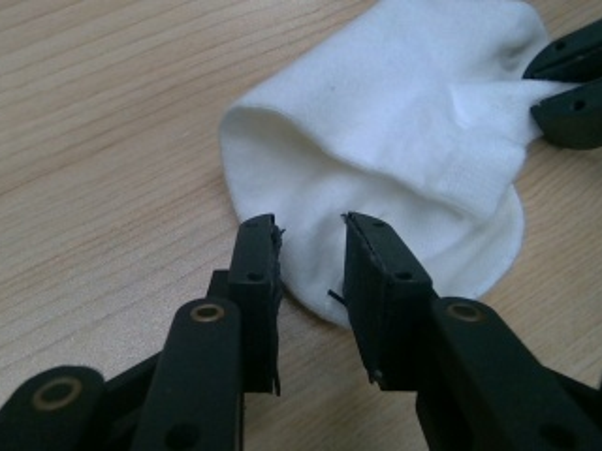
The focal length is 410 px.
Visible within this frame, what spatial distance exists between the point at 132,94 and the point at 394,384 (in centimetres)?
11.7

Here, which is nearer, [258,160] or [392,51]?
[258,160]

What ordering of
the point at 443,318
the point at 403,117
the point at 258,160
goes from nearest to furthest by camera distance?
the point at 443,318 → the point at 258,160 → the point at 403,117

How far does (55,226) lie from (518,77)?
15.5cm

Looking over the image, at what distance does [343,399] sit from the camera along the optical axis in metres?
0.105

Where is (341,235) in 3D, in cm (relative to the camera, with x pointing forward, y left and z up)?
(9.8, -0.9, -0.2)

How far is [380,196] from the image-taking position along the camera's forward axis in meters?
0.100

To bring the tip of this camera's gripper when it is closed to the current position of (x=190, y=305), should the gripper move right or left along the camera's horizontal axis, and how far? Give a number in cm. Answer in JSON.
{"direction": "left", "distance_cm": 2.0}

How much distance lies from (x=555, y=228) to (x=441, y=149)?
0.048 metres

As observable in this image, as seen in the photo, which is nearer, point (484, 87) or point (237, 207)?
point (237, 207)

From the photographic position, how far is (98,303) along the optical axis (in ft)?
0.349

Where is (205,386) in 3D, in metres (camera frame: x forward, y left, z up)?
(0.053, 0.013, -0.021)

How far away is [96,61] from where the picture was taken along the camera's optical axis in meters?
0.136

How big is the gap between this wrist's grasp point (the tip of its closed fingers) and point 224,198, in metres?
0.030

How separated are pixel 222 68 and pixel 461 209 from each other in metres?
0.092

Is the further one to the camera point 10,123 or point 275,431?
point 10,123

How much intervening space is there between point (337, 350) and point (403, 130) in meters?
0.063

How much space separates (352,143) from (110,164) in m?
0.076

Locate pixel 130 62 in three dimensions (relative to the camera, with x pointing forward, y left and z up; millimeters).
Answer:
(137, 59, 56)

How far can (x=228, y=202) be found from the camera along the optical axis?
0.399ft

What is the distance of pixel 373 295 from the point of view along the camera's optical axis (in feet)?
0.254

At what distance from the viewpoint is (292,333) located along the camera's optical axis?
109 mm

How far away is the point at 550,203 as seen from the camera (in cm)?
13.2

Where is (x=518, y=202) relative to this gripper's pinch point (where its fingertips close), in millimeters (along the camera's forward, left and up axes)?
(12, -64, 15)

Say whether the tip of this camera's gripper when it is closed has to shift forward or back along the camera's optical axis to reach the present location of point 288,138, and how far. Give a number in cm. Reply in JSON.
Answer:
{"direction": "back", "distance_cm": 2.0}

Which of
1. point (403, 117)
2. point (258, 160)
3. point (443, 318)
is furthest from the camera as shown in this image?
point (403, 117)

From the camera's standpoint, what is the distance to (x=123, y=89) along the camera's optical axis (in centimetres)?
13.2
